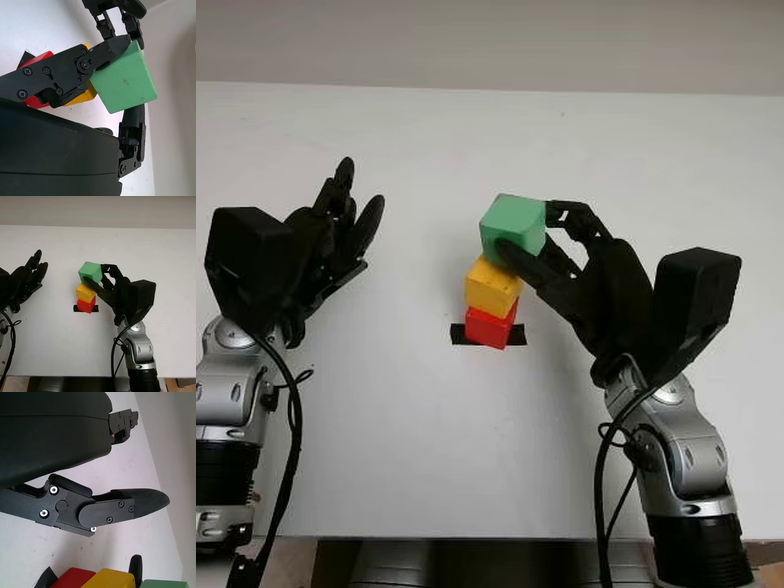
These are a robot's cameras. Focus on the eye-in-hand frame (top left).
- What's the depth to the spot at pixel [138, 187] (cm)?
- 47.0 centimeters
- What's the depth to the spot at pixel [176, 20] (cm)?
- 103.7 centimeters
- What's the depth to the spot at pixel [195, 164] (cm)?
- 65.7 centimeters
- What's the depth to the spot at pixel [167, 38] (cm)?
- 100.4 centimeters
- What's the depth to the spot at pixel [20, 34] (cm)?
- 23.0 centimeters
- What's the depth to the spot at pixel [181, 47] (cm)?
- 93.4 centimeters
